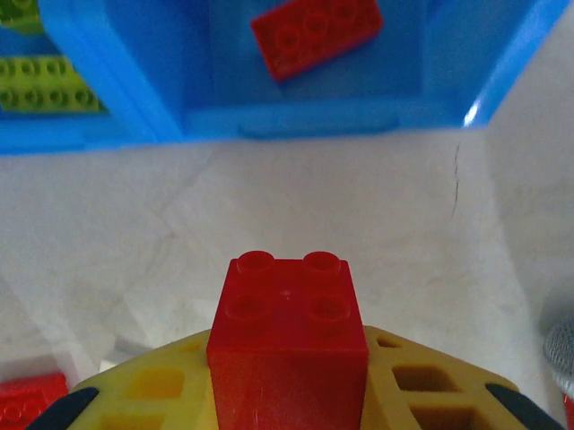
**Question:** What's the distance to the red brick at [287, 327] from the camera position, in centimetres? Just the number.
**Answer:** 7.1

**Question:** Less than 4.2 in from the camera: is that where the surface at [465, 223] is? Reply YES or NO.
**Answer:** NO

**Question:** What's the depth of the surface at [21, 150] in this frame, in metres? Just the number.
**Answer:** 0.198

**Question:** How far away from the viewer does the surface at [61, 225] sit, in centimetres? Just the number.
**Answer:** 24.7

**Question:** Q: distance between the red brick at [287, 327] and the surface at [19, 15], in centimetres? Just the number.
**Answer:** 24.0

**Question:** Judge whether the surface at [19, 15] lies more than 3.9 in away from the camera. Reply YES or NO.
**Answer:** YES

